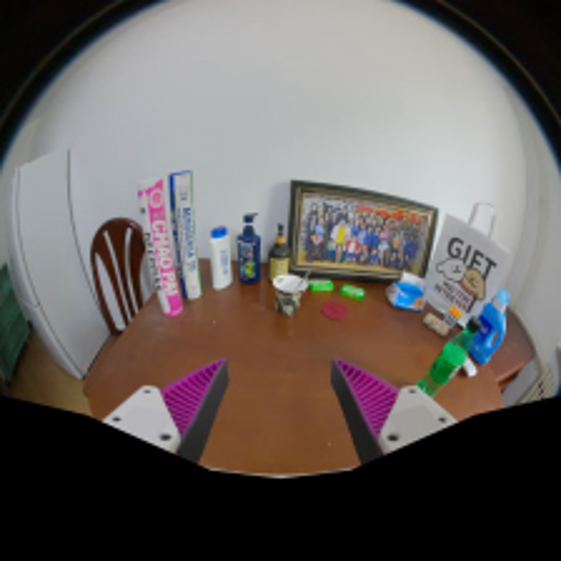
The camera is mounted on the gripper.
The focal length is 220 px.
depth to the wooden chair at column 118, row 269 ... 74.5 cm
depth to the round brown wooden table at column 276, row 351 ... 52.6 cm
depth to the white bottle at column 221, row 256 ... 68.0 cm
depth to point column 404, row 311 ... 68.2 cm
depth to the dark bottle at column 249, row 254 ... 70.8 cm
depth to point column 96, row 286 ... 73.7 cm
